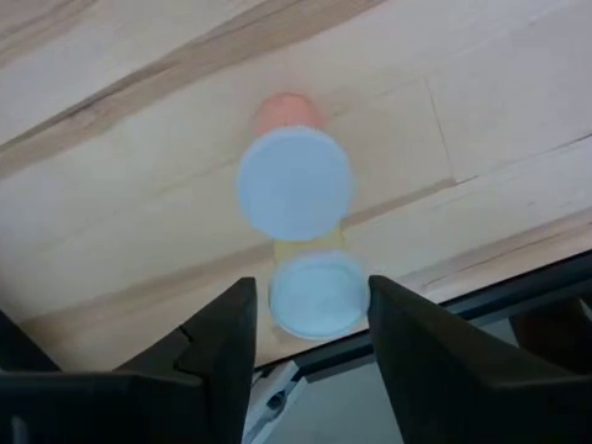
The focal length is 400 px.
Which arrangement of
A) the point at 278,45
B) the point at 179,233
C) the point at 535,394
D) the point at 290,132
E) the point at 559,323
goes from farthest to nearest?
the point at 559,323, the point at 179,233, the point at 278,45, the point at 290,132, the point at 535,394

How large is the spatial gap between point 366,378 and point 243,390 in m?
0.13

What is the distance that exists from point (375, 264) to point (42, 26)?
14.8 centimetres

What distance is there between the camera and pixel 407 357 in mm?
81

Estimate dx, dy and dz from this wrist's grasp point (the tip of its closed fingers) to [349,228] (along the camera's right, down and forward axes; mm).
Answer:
(17, -17, 54)

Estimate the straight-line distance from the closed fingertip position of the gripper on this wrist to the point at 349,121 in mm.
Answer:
67

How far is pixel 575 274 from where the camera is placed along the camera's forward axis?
0.18m

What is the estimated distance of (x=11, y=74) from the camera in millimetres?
128

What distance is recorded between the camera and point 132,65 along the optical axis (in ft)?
0.42

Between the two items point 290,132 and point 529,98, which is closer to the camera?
point 290,132

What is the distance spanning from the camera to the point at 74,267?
0.16m

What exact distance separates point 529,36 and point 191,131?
0.12 metres

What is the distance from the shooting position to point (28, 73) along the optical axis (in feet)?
0.42

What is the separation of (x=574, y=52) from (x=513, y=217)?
62mm

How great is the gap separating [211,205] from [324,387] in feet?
0.37

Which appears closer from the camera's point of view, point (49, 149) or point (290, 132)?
point (290, 132)

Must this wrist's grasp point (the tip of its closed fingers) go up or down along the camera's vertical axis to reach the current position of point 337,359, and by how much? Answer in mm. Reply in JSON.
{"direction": "down", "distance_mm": 46}

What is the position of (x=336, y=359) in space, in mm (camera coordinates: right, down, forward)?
(19, 66, 193)

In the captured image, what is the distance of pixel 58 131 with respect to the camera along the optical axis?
0.451 feet

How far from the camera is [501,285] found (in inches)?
7.13

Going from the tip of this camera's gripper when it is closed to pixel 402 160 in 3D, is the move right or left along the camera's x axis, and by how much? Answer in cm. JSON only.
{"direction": "right", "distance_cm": 3.5}

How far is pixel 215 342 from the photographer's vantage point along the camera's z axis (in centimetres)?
6.8

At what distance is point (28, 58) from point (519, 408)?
6.22 inches

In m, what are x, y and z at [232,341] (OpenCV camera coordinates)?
(-0.012, 0.022, 0.073)

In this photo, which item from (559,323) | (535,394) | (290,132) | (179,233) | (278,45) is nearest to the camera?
(535,394)

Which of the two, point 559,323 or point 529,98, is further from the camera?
point 559,323

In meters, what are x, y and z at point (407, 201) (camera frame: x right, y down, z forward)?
(0.043, -0.008, 0.159)
